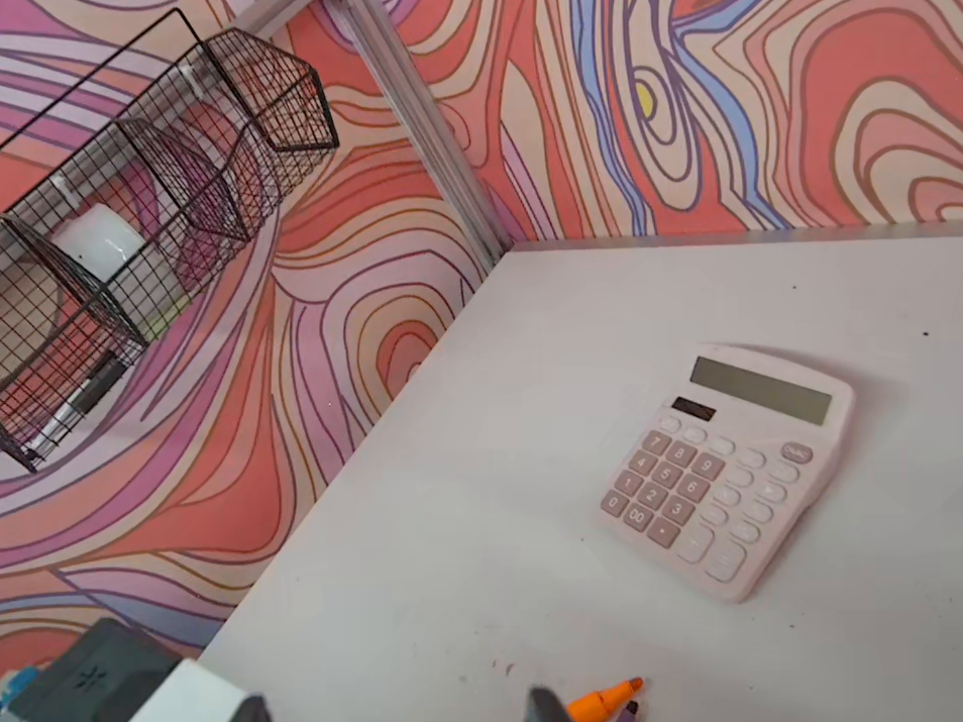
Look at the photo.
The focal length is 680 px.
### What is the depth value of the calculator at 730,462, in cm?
43.9 centimetres.

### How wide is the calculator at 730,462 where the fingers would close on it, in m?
0.116 metres.

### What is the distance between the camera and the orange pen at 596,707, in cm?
39.1 centimetres.

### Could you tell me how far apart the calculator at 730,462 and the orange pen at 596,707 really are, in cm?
16.7 centimetres.

